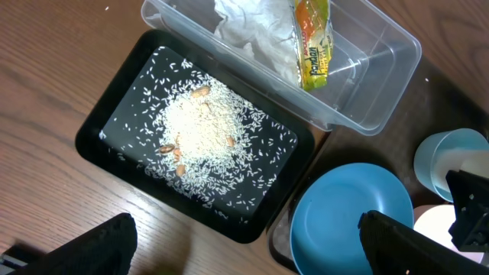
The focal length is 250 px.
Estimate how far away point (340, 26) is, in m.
0.354
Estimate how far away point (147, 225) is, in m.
0.358
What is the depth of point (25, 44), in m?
0.315
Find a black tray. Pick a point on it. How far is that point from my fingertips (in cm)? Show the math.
Where the fingertips would meet: pixel (244, 225), depth ~ 9.5 cm
Black tray: pixel (102, 153), depth ~ 33.8 cm
Ahead = object depth - fingertip depth = 33.8 - 9.5 = 24.3 cm
Right of the fingertips ~ -19.7 cm
Down from the fingertips ~ -1.2 cm
Straight-line distance = sqrt(ahead**2 + right**2 + down**2) = sqrt(24.3**2 + (-19.7)**2 + (-1.2)**2) = 31.3 cm
